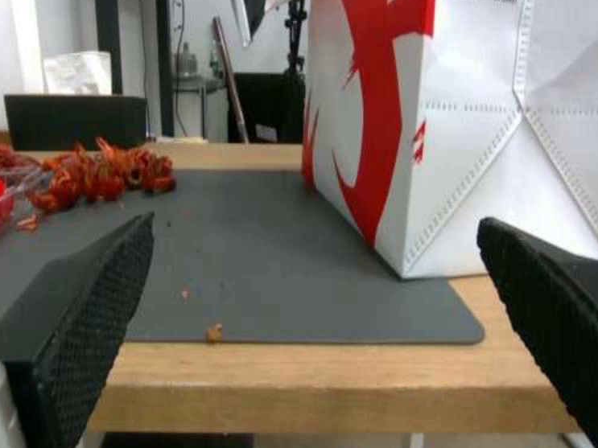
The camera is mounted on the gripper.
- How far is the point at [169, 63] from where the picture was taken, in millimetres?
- 1376 millimetres.
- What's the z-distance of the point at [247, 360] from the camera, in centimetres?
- 21.2 centimetres.
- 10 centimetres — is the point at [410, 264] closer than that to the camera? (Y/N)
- N.
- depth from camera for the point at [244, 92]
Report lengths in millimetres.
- 2680 millimetres.
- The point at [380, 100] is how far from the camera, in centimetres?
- 30.3 centimetres.
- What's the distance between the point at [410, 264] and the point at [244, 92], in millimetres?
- 2536 millimetres.
